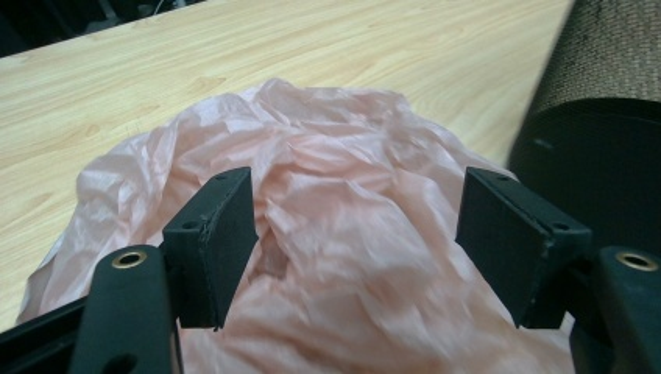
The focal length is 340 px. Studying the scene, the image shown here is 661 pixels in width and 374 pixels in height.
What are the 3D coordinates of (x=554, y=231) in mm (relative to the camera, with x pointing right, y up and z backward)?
(47, -9, -70)

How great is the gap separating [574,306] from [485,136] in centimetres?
22.1

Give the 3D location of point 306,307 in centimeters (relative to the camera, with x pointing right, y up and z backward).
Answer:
(-1.2, -6.5, -18.0)

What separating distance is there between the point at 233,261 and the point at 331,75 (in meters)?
0.269

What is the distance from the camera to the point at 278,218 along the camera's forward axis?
206 millimetres

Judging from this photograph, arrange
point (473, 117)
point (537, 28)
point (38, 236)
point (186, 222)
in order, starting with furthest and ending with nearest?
point (537, 28) > point (473, 117) > point (38, 236) > point (186, 222)

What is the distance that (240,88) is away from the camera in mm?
316

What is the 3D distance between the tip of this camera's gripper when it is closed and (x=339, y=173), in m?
0.115

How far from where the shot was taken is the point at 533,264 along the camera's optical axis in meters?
0.074

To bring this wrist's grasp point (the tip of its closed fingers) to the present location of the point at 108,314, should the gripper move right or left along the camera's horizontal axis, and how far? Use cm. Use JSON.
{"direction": "left", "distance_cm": 4.7}

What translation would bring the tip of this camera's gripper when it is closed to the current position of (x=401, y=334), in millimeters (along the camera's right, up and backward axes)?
(26, -69, -59)

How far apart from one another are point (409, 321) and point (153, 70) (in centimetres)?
33.3

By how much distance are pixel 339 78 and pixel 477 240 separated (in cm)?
25.4

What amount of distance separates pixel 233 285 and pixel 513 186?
81mm

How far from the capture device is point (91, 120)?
11.68 inches

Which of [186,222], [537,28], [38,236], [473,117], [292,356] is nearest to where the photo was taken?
[186,222]

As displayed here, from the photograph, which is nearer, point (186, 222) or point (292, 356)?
point (186, 222)

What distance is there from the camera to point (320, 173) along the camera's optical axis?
0.225 metres

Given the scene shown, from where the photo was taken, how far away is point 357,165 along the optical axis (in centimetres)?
22.9

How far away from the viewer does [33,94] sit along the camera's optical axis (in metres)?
0.323

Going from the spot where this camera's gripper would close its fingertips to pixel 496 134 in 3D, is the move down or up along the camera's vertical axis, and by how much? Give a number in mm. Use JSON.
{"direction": "up", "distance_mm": 48}

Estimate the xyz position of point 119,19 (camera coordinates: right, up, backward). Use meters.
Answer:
(-1.078, 0.858, -1.719)

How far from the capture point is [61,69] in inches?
13.75

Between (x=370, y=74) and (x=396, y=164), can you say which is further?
(x=370, y=74)

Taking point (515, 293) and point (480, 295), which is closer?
point (515, 293)

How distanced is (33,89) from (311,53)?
275 mm

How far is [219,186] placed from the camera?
95 millimetres
